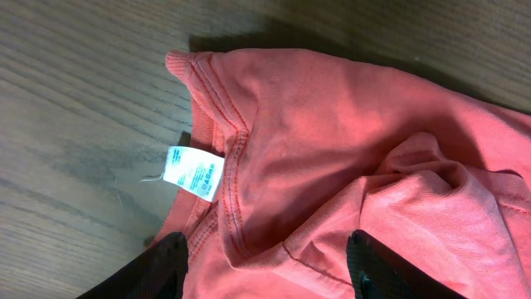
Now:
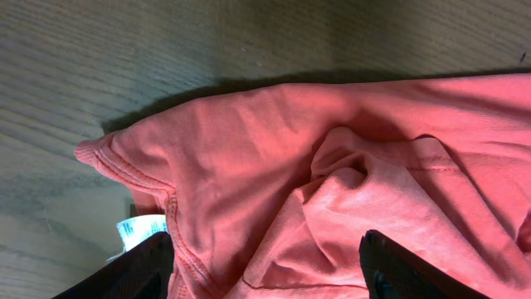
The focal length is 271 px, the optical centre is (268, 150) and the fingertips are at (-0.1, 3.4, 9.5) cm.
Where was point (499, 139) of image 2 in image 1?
out of view
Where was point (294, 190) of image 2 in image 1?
[361, 177]
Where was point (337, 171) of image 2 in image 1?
[422, 172]
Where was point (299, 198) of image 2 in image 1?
[363, 186]
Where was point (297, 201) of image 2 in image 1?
[359, 189]
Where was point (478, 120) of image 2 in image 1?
out of view
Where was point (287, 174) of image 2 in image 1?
[354, 159]
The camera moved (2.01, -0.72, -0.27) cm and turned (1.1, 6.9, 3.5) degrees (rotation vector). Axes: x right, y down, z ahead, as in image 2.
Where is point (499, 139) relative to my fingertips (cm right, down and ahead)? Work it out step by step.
In image 1: out of view, so can't triangulate
Depth ≈ 17.0 cm
Right of the camera ≈ 14.7 cm
Down from the camera ≈ -0.7 cm
From the fingertips = (right, down, depth) − fingertips = (14.7, -0.7, 17.0) − (-0.1, 3.4, 9.5) = (14.8, -4.1, 7.5) cm
Would the fingertips close on that exact spot? no
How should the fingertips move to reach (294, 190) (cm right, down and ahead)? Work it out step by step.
In image 1: (361, 177)
Lens distortion: small
With the camera's turn undone = (361, 177) rotated by (-1.1, -6.9, -3.5) degrees = (328, 177)
Shift in x = 328 − 294 = 34 px
Pixels from centre = 328 − 268 = 60 px
Depth = (focal length × move right − pixels from centre × move ahead) / shift = (271 × 2.01 − 60 × (-0.27)) / 34 = (544.71 − (-16.2)) / 34 = 560.91 / 34 = 16.5 cm
Right of the camera = (x − centre x) × depth / focal length = (294 − 268) × 16.5 / 271 = 1.6 cm
Down from the camera = (y − centre y) × depth / focal length = (190 − 150) × 16.5 / 271 = 2.4 cm
From the fingertips = (right, down, depth) − fingertips = (1.6, 2.4, 16.5) − (-0.1, 3.4, 9.5) = (1.7, -1.0, 7.0) cm
Would the fingertips close on that exact spot? no
